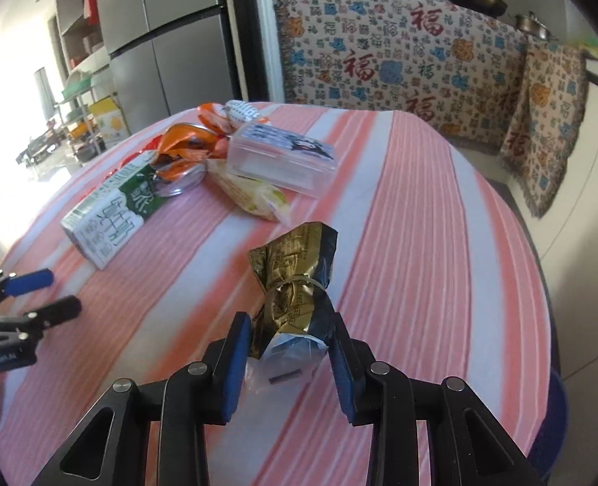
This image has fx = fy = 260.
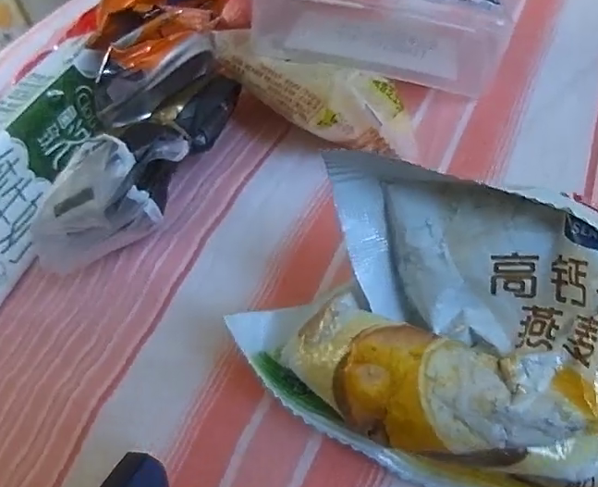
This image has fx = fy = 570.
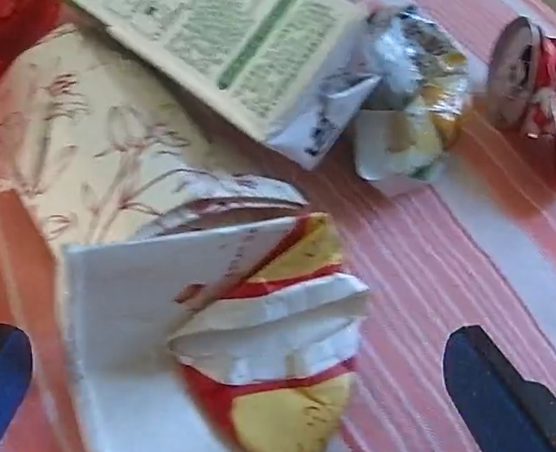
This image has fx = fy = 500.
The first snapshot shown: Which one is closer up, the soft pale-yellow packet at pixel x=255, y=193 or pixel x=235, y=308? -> Pixel x=235, y=308.
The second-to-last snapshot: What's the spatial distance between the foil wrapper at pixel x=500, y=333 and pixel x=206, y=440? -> 77 mm.
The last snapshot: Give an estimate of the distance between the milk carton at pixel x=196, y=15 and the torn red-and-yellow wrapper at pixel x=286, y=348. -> 91 mm.
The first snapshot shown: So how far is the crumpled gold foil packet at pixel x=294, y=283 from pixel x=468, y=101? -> 1005 mm.
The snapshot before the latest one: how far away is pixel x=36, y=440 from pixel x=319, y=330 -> 99 mm.
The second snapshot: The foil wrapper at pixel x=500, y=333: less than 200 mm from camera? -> Yes.
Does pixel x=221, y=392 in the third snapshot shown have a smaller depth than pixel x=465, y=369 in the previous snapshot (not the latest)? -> No.
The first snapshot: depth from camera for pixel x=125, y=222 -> 180 mm.
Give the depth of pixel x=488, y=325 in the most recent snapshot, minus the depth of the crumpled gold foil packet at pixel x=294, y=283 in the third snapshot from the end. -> 44 mm.
